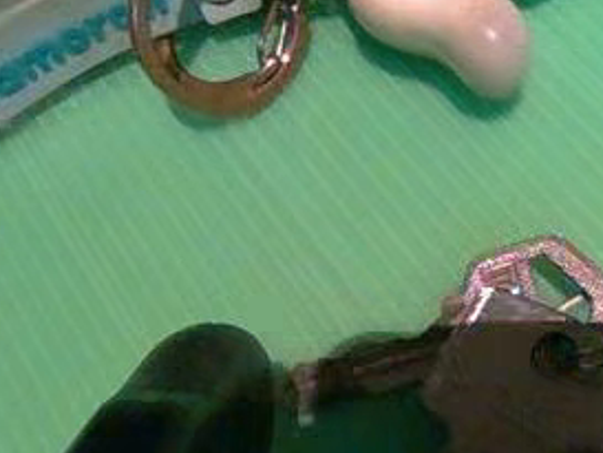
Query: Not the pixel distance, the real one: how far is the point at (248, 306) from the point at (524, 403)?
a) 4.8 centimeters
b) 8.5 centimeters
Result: a
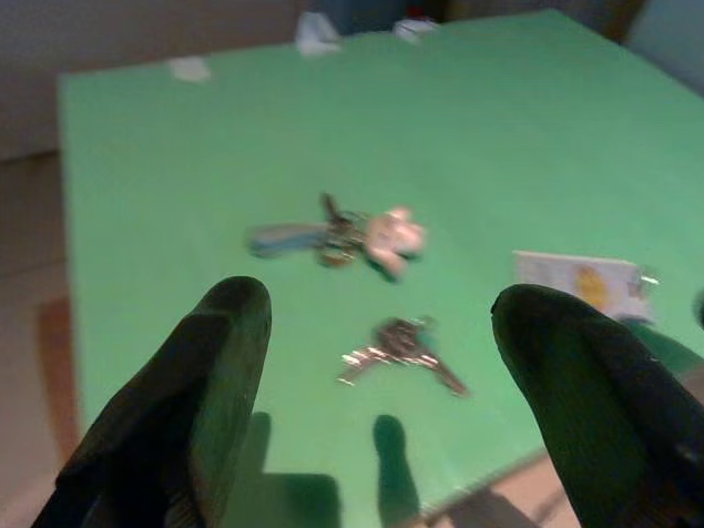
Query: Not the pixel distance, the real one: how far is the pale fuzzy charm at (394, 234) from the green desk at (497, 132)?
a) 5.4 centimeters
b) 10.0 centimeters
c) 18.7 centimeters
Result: c
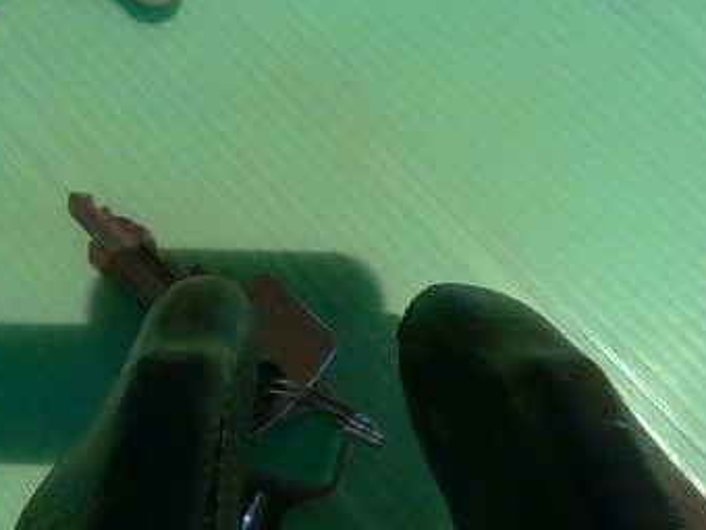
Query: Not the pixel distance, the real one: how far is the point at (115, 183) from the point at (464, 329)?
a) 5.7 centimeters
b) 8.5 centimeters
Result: b
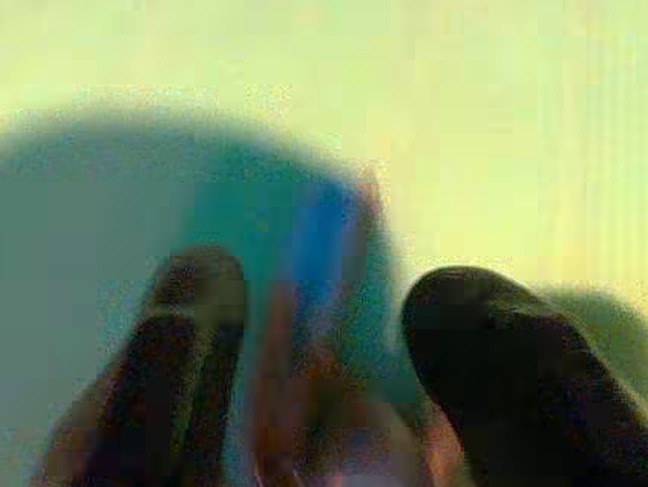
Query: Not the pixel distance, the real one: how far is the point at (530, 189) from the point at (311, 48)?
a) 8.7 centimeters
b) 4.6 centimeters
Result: a
